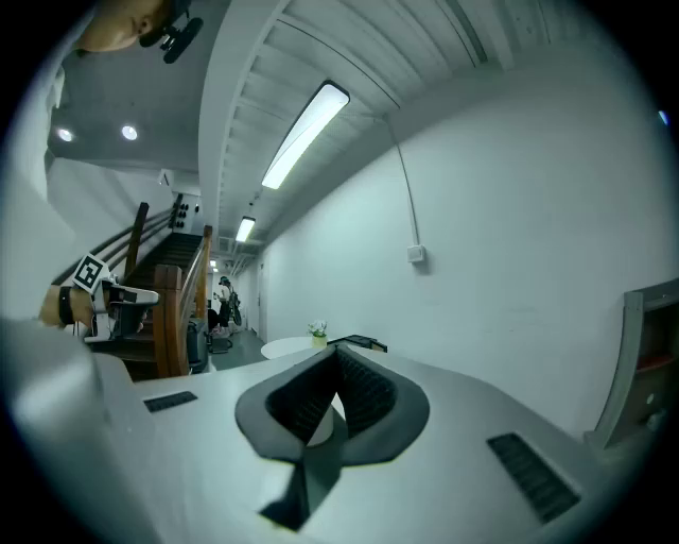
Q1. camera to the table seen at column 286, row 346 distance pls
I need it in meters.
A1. 1.0 meters

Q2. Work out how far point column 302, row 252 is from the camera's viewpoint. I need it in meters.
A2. 1.9 meters

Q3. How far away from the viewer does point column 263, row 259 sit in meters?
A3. 3.4 meters

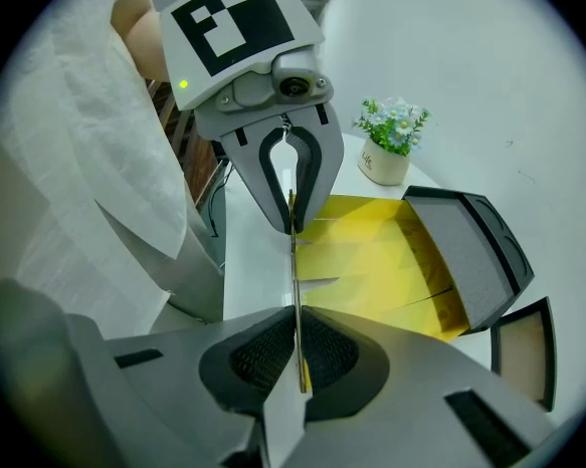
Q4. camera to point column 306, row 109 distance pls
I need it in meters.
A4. 0.1 meters

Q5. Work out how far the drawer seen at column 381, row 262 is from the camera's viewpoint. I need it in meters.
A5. 0.2 meters

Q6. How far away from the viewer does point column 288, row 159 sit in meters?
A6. 0.4 meters

